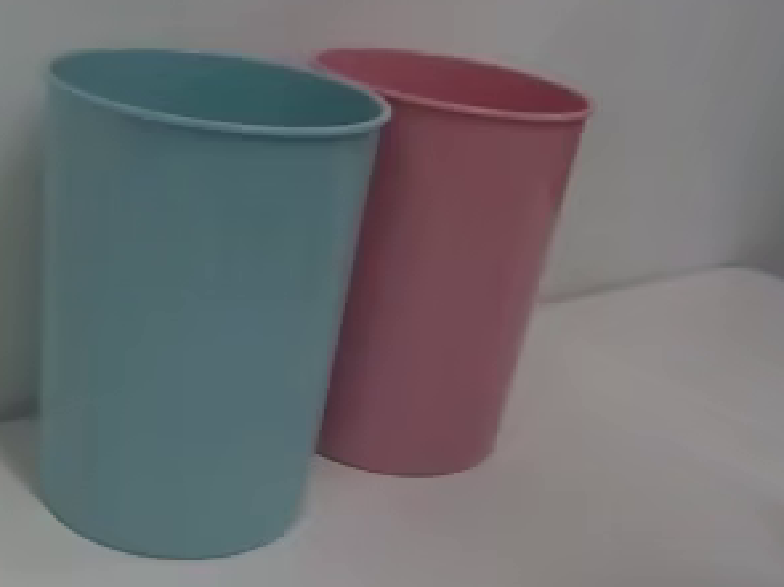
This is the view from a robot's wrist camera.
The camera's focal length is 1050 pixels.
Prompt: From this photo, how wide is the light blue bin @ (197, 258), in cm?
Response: 13.9 cm

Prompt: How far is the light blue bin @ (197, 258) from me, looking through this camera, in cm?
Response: 44.1 cm

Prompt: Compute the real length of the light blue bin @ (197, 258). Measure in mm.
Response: 265 mm

